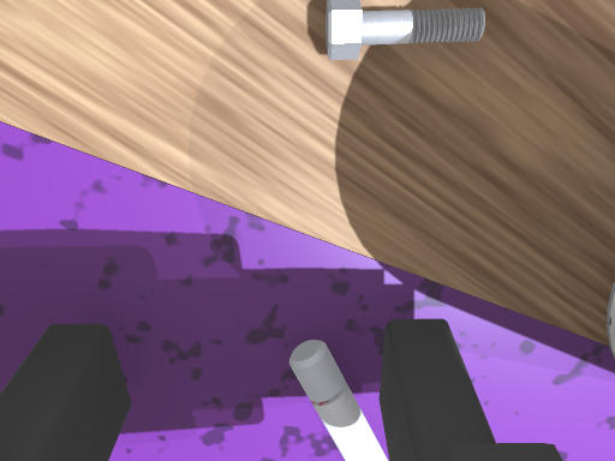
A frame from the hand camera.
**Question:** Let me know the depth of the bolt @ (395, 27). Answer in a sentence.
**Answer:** Looking through the camera, the bolt @ (395, 27) is about 7.0 centimeters away.

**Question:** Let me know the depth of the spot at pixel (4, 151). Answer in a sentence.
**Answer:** Looking through the camera, the spot at pixel (4, 151) is about 8.0 centimeters away.

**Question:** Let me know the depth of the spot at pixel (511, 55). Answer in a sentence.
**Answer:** Looking through the camera, the spot at pixel (511, 55) is about 7.7 centimeters away.

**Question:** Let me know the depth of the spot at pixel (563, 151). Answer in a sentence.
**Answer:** Looking through the camera, the spot at pixel (563, 151) is about 8.3 centimeters away.

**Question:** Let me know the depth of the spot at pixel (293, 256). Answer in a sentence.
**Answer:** Looking through the camera, the spot at pixel (293, 256) is about 8.8 centimeters away.

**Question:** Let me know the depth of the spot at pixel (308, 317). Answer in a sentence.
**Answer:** Looking through the camera, the spot at pixel (308, 317) is about 9.3 centimeters away.

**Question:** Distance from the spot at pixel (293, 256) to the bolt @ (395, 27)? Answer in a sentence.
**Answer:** A straight line from the bolt @ (395, 27) to the spot at pixel (293, 256) would be 4.3 centimeters long.

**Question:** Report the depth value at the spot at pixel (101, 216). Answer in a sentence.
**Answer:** The camera is separated from the spot at pixel (101, 216) by 8.5 centimeters.

